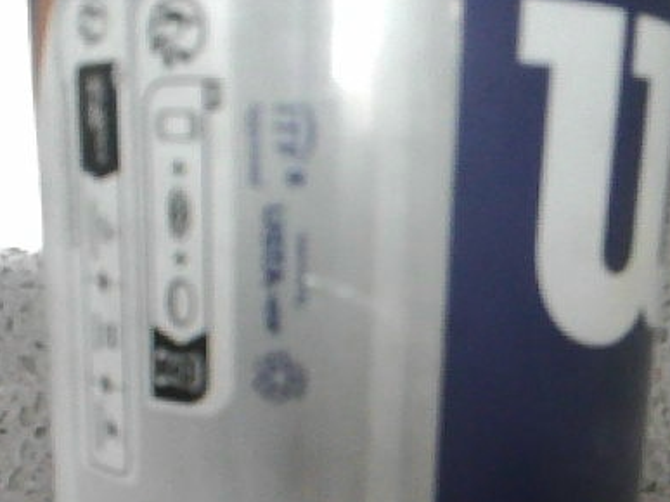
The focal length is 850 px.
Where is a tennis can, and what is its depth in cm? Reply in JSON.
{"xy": [357, 399], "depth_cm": 7.2}
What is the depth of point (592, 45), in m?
0.07
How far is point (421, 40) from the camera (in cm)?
6.6
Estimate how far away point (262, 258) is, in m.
0.07
